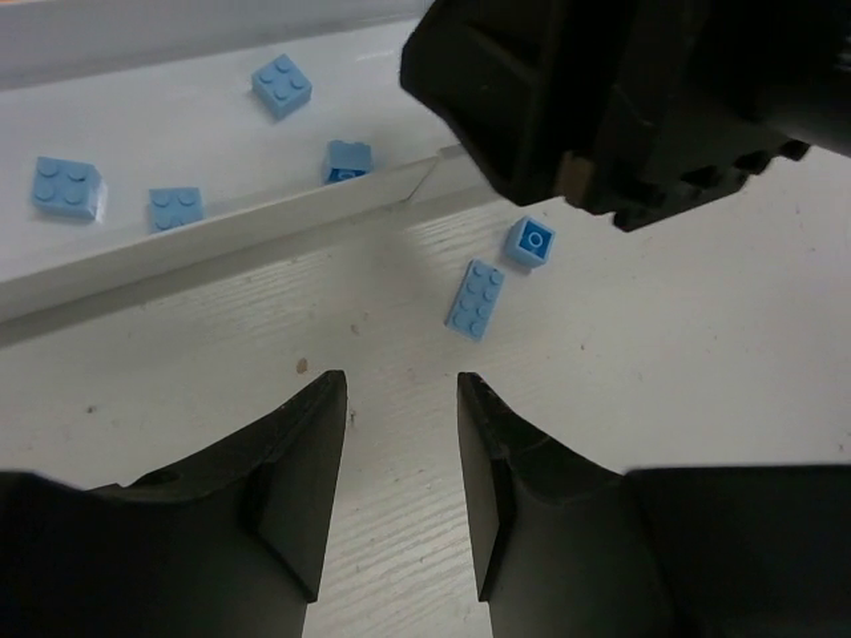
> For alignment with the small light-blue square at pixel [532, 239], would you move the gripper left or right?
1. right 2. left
1.
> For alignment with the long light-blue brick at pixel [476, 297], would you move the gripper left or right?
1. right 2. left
1.
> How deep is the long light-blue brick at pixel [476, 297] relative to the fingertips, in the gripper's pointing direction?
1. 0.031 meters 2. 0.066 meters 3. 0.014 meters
2.
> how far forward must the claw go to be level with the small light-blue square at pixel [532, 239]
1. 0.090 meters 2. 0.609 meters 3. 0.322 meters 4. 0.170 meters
1.
